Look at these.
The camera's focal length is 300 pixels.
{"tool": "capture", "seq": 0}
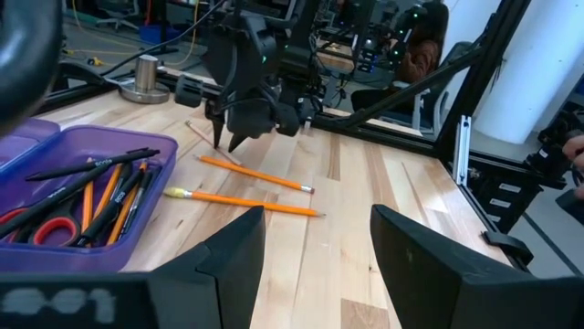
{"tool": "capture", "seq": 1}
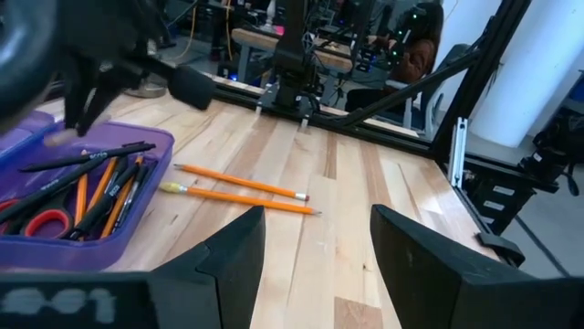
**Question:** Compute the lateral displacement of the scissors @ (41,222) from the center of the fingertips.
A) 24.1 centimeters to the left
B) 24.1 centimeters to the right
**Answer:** A

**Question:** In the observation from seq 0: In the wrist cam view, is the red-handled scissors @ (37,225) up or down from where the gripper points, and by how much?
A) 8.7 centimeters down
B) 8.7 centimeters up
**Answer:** A

